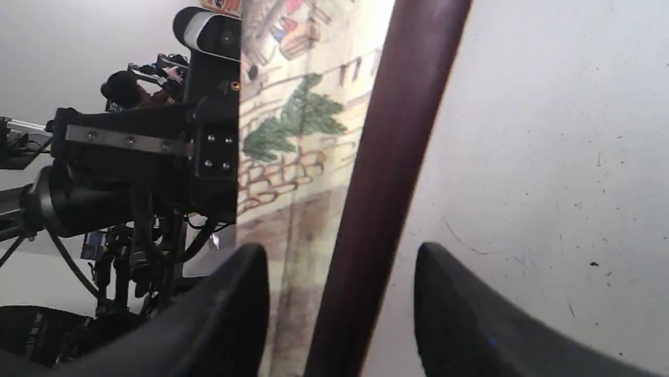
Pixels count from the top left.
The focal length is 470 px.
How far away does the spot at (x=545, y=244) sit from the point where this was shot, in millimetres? Approximately 234 millimetres.
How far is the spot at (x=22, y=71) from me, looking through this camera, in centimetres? Roughly 298.0 centimetres from the viewpoint.
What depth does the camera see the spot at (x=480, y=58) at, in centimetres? 32.2 centimetres from the camera.
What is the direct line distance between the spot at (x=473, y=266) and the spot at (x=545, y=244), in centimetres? I get 5.7 centimetres.
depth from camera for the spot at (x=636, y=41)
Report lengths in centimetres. 21.0 centimetres.
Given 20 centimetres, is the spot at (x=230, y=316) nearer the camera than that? yes
